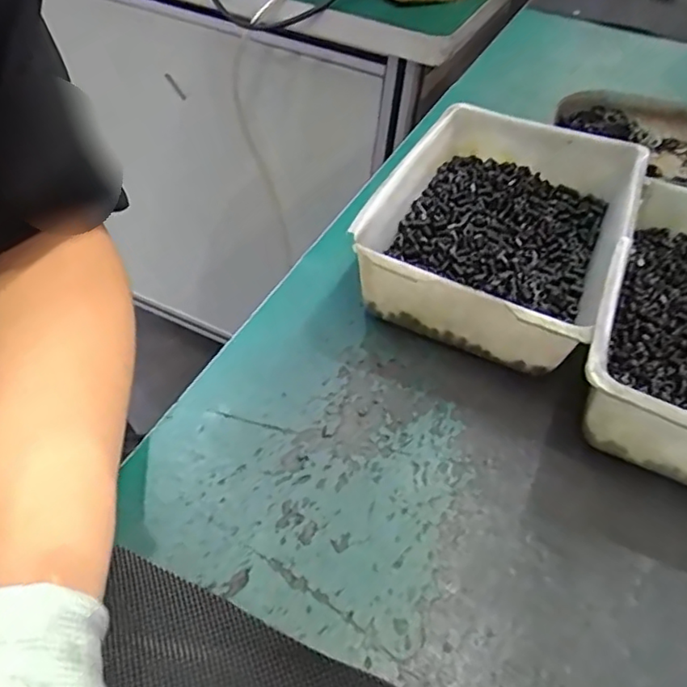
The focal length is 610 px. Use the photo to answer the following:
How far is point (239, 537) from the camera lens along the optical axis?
0.258 metres

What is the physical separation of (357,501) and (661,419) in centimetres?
13.1

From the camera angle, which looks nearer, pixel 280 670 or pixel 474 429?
pixel 280 670

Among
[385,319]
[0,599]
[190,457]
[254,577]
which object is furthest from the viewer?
[385,319]

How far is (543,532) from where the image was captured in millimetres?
269

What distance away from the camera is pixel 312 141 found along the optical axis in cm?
82.8

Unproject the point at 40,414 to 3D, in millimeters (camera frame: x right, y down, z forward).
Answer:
(-109, 26, 220)

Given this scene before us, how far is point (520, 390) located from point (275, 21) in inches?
22.78

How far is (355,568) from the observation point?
25.2 cm

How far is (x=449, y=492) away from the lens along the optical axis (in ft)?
0.911

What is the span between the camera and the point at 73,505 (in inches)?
7.88

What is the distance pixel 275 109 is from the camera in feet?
2.690

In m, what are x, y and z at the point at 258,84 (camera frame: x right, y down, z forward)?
(-0.112, -0.342, 0.803)

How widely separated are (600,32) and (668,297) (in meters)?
0.487

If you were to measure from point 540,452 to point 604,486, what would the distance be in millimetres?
32

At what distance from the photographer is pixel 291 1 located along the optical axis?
0.673 meters

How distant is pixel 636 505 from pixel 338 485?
0.449 feet

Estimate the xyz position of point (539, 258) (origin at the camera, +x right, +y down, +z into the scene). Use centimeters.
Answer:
(12.3, -5.3, 38.2)

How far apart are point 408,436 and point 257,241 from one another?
63.3 centimetres

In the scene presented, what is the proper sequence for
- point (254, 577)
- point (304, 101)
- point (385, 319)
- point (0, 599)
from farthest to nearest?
point (304, 101)
point (385, 319)
point (254, 577)
point (0, 599)

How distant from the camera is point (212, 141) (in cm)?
84.3

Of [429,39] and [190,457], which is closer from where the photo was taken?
[190,457]
